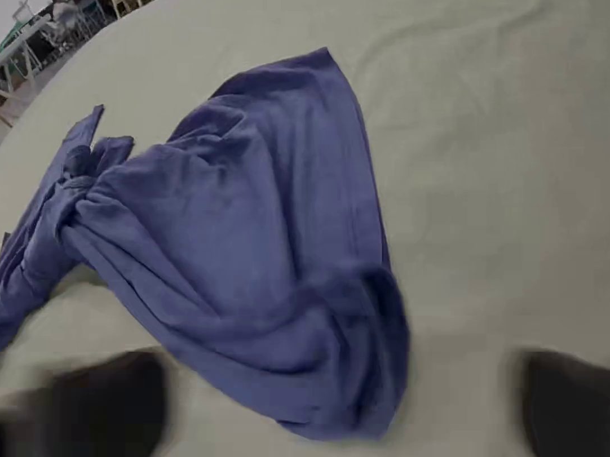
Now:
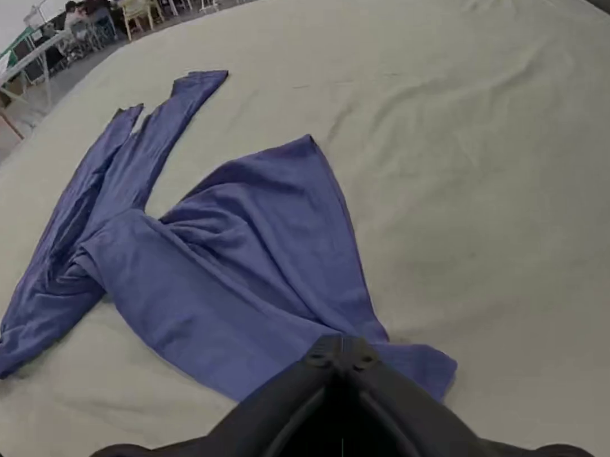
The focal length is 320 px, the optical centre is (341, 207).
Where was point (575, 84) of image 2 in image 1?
[592, 23]
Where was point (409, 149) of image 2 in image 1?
[402, 93]
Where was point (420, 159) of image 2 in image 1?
[417, 103]
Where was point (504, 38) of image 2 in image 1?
out of view
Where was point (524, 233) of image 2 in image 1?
[553, 191]
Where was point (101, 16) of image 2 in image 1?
[89, 2]
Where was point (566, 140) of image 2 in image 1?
[591, 80]
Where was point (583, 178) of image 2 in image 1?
out of view
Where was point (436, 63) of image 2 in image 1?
[431, 3]
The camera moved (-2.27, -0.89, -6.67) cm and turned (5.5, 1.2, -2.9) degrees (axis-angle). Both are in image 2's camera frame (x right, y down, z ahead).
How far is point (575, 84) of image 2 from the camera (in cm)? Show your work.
Same point in image 1: (592, 23)
Lens distortion: too large to triangulate
Estimated depth ≈ 40.6 cm
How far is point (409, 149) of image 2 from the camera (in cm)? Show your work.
Same point in image 1: (402, 93)
Lens distortion: too large to triangulate
Estimated depth ≈ 35.6 cm
